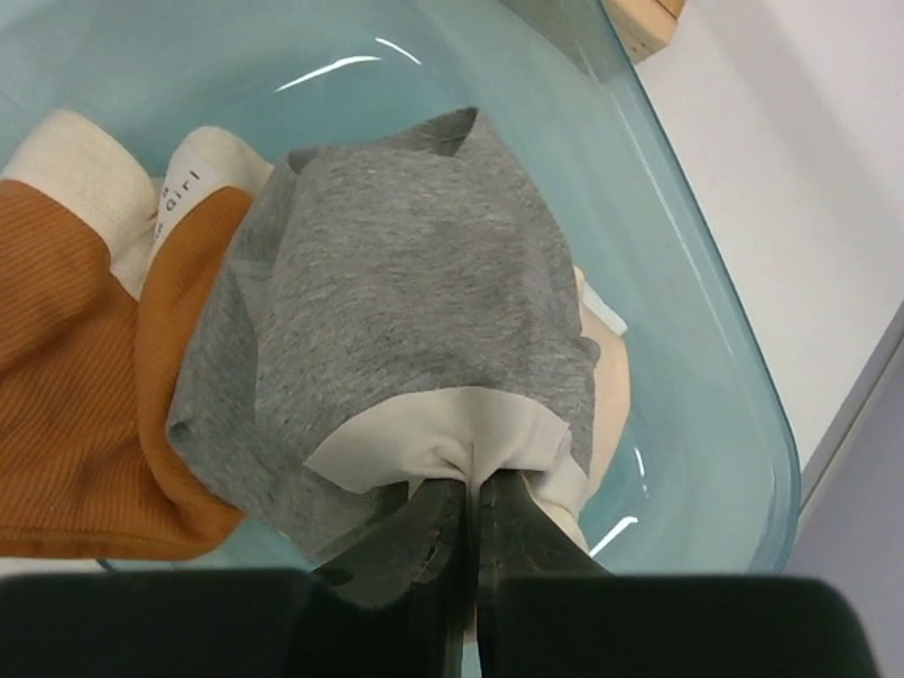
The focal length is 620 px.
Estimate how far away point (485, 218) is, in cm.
15.1
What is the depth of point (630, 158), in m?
0.35
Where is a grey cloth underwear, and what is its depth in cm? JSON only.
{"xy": [388, 342], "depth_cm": 12.8}
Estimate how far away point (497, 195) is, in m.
0.16
